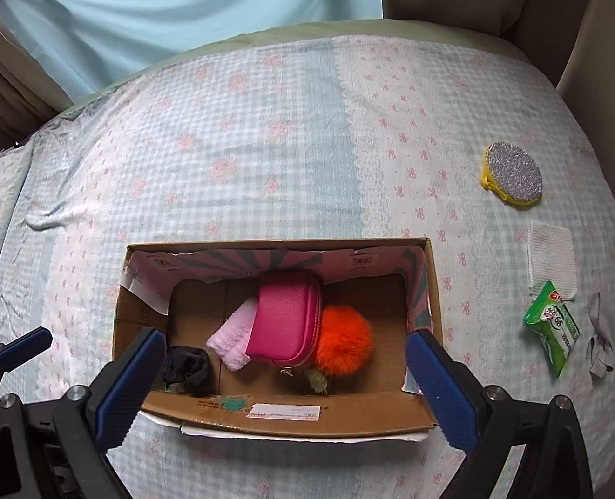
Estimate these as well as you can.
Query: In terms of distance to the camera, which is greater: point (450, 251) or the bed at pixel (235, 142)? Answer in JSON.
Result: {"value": "bed at pixel (235, 142)"}
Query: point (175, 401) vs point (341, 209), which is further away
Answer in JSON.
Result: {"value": "point (341, 209)"}
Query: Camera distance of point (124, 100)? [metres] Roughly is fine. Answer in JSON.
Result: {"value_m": 0.54}
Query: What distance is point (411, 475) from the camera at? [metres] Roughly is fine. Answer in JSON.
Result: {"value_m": 0.24}
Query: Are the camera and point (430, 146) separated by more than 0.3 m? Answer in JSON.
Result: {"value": true}
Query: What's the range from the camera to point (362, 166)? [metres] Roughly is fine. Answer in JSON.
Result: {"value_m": 0.38}
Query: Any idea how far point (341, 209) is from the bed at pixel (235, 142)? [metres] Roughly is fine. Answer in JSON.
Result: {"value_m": 0.21}
